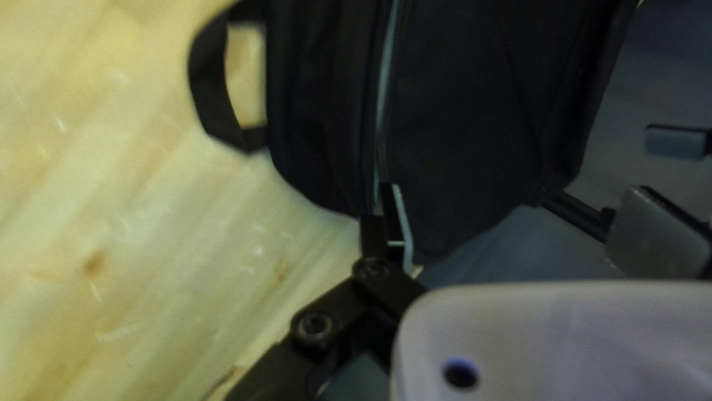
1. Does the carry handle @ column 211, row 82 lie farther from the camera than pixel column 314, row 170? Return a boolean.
False
